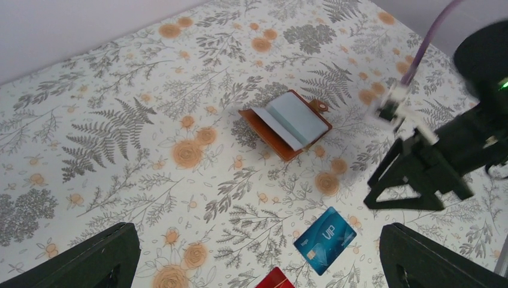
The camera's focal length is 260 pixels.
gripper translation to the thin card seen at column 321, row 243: 8.9 cm right, 20.8 cm down and 19.8 cm forward
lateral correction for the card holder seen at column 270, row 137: right
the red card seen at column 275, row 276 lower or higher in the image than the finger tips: lower
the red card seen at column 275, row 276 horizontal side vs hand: right
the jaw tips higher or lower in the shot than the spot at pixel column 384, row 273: higher
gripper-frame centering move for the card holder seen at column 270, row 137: 1.6 cm right and 7.6 cm down
